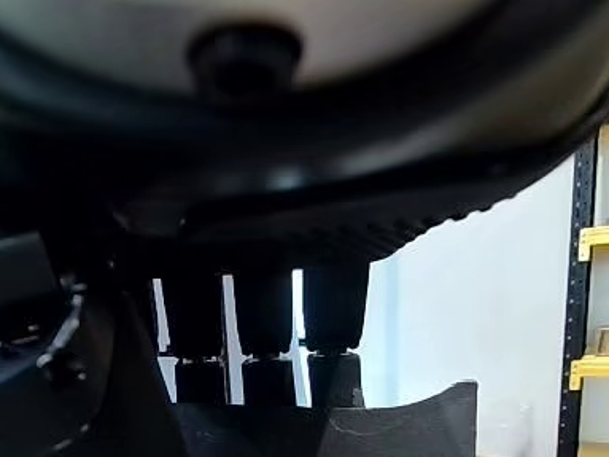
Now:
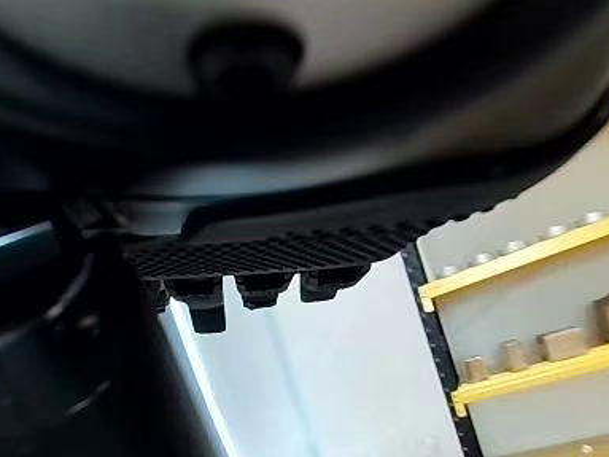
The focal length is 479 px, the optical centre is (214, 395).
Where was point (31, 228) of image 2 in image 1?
on the gripper
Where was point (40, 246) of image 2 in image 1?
on the gripper
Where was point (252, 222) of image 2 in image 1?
on the gripper
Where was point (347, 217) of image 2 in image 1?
on the gripper
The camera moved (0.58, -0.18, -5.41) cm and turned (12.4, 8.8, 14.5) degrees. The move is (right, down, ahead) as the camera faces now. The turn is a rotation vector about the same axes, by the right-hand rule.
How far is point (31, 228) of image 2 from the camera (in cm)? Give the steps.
Match in image 1: it moves with the camera, so can't triangulate
Estimated depth ~ 6.1 cm
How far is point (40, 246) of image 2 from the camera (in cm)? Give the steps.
Match in image 1: it moves with the camera, so can't triangulate
Estimated depth ~ 6.1 cm
